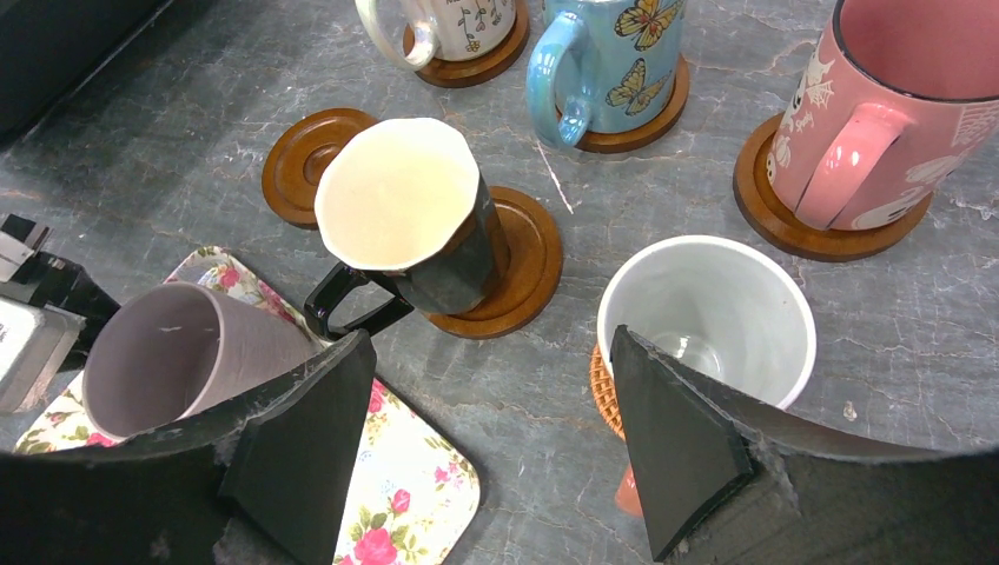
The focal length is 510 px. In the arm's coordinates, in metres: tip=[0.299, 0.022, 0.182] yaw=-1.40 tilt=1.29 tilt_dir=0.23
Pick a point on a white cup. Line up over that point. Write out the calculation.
White cup: pixel (702, 294)
Spot straight below the gripper: (549, 423)
Gap right in the picture ≈ 0.084 m
Gap up in the picture ≈ 0.050 m
Picture right, in the arm's axes = (cos(yaw), sin(yaw)) = (cos(-1.40), sin(-1.40)) = (0.170, -0.985)
Picture up, in the arm's axes = (-sin(yaw), cos(yaw)) = (0.985, 0.170)
Move = gap right * picture right + gap up * picture up = 0.084 * (0.170, -0.985) + 0.050 * (0.985, 0.170) = (0.064, -0.074) m
Target = tip + move = (0.299, 0.022) + (0.064, -0.074) = (0.363, -0.052) m
Length of the move = sqrt(0.064^2 + (-0.074)^2) = 0.098 m
Lined up before the move (within 0.02 m)? 0.098 >= 0.02, so no
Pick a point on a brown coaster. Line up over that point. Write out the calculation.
Brown coaster: pixel (518, 299)
Spot straight below the gripper: (549, 423)
Gap right in the picture ≈ -0.016 m
Gap up in the picture ≈ 0.077 m
Picture right, in the arm's axes = (cos(yaw), sin(yaw)) = (cos(-1.40), sin(-1.40)) = (0.170, -0.985)
Picture up, in the arm's axes = (-sin(yaw), cos(yaw)) = (0.985, 0.170)
Move = gap right * picture right + gap up * picture up = -0.016 * (0.170, -0.985) + 0.077 * (0.985, 0.170) = (0.073, 0.029) m
Target = tip + move = (0.299, 0.022) + (0.073, 0.029) = (0.372, 0.051) m
Length of the move = sqrt(0.073^2 + 0.029^2) = 0.079 m
Lined up before the move (within 0.02 m)? 0.079 >= 0.02, so no
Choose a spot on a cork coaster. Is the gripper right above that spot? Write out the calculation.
Cork coaster: pixel (445, 73)
Spot straight below the gripper: (549, 423)
Gap right in the picture ≈ -0.073 m
Gap up in the picture ≈ 0.276 m
Picture right, in the arm's axes = (cos(yaw), sin(yaw)) = (cos(-1.40), sin(-1.40)) = (0.170, -0.985)
Picture up, in the arm's axes = (-sin(yaw), cos(yaw)) = (0.985, 0.170)
Move = gap right * picture right + gap up * picture up = -0.073 * (0.170, -0.985) + 0.276 * (0.985, 0.170) = (0.259, 0.119) m
Target = tip + move = (0.299, 0.022) + (0.259, 0.119) = (0.558, 0.141) m
Length of the move = sqrt(0.259^2 + 0.119^2) = 0.285 m
Lined up (within 0.02 m)? 0.285 >= 0.02, so no
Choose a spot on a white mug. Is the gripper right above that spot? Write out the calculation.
White mug: pixel (460, 26)
Spot straight below the gripper: (549, 423)
Gap right in the picture ≈ -0.052 m
Gap up in the picture ≈ 0.285 m
Picture right, in the arm's axes = (cos(yaw), sin(yaw)) = (cos(-1.40), sin(-1.40)) = (0.170, -0.985)
Picture up, in the arm's axes = (-sin(yaw), cos(yaw)) = (0.985, 0.170)
Move = gap right * picture right + gap up * picture up = -0.052 * (0.170, -0.985) + 0.285 * (0.985, 0.170) = (0.272, 0.100) m
Target = tip + move = (0.299, 0.022) + (0.272, 0.100) = (0.571, 0.122) m
Length of the move = sqrt(0.272^2 + 0.100^2) = 0.290 m
Lined up (within 0.02 m)? 0.290 >= 0.02, so no
